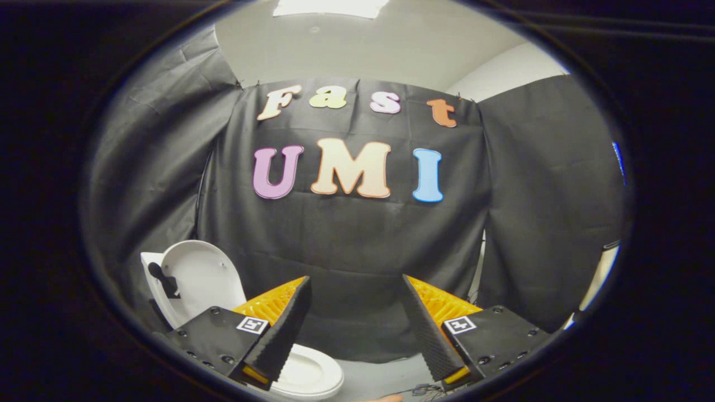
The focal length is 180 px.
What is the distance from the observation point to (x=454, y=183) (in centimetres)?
78.0

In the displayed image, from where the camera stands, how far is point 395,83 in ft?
2.874

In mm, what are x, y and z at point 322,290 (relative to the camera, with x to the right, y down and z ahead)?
(-168, 405, 707)

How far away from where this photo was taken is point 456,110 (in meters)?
0.869

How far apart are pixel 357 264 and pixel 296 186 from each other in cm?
46.7

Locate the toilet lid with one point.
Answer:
[204,276]

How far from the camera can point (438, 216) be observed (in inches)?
29.55

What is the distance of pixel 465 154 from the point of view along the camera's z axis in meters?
0.808

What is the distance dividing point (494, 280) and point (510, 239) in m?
0.262

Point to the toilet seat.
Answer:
(313, 375)

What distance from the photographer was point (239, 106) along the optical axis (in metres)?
0.826

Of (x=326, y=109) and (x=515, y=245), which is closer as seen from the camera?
(x=515, y=245)

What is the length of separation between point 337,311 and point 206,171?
106.5cm

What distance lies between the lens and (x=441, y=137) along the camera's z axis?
82.0 centimetres

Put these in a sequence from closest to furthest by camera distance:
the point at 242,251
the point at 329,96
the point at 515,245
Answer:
1. the point at 515,245
2. the point at 242,251
3. the point at 329,96

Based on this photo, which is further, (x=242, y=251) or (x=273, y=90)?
(x=273, y=90)

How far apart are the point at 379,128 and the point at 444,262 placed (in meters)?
0.797

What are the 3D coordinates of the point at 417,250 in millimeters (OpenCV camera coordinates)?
(236, 203, 728)

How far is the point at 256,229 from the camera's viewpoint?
0.761 metres
